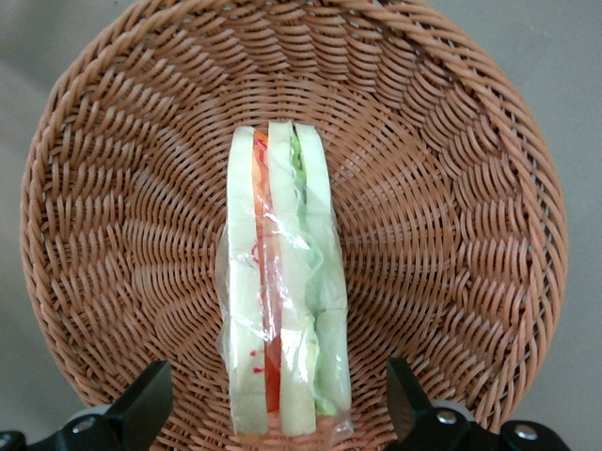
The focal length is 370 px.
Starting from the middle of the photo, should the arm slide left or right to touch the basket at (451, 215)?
right
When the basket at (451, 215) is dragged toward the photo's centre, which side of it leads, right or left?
left
